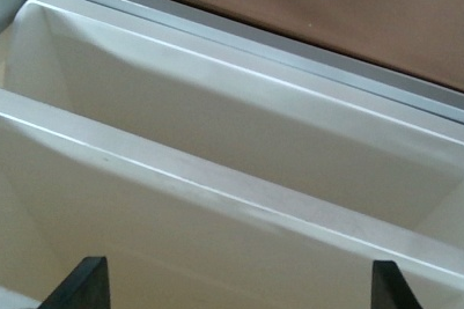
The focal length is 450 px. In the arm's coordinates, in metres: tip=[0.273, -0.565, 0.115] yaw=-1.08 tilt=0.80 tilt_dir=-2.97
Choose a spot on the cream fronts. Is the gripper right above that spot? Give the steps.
Cream fronts: at (241, 179)
Going straight down, the gripper lands at: (266, 208)
Error right in the image ≈ -0.013 m
Error up in the image ≈ 0.006 m
Image right, in the arm's axes = (cos(yaw), sin(yaw)) = (cos(-1.08), sin(-1.08)) = (0.471, -0.882)
Image up, in the arm's axes = (-sin(yaw), cos(yaw)) = (0.882, 0.471)
Move = error right × image right + error up × image up = -0.013 × (0.471, -0.882) + 0.006 × (0.882, 0.471) = (-0.001, 0.014) m
Goal = tip + move = (0.273, -0.565) + (-0.001, 0.014) = (0.272, -0.551) m
Length of the move = √((-0.001)² + 0.014²) = 0.014 m
Lined up (within 0.02 m)? 0.014 < 0.02, so yes
